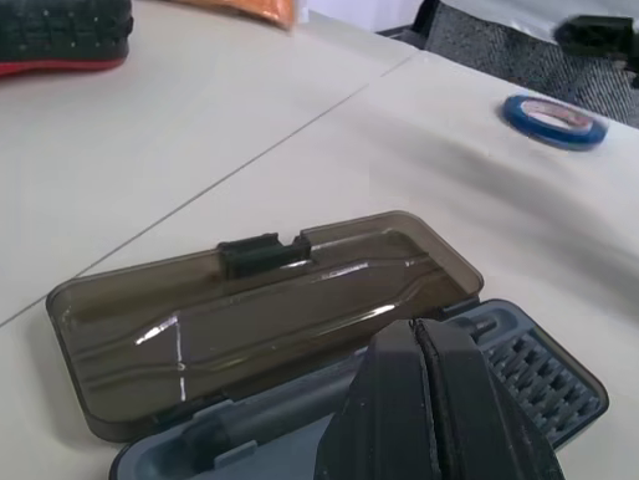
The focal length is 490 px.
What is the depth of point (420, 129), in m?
0.465
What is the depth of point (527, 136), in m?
0.530
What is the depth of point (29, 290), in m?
0.222
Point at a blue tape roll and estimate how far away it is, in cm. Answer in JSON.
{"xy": [583, 131], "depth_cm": 55.9}
